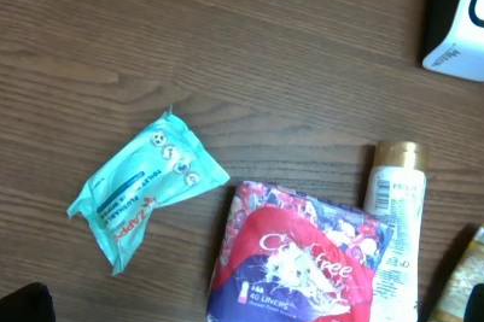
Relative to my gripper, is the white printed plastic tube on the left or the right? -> right
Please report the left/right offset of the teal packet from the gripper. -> left by 7.4 cm
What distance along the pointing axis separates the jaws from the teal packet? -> 22.5 cm
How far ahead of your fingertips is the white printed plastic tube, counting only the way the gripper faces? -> 23.0 cm
